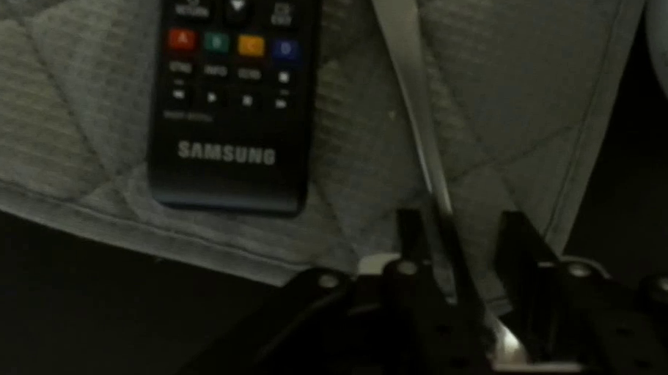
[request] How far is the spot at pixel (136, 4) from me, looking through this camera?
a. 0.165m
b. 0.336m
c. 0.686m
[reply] a. 0.165m
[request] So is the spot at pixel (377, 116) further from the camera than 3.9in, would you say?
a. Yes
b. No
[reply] a. Yes
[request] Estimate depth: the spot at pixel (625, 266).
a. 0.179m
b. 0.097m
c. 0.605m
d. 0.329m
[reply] a. 0.179m
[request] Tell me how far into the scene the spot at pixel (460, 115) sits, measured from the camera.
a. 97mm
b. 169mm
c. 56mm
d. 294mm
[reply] b. 169mm
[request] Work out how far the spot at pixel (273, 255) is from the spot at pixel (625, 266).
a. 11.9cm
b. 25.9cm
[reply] a. 11.9cm
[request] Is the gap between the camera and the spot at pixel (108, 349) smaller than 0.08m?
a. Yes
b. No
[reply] b. No
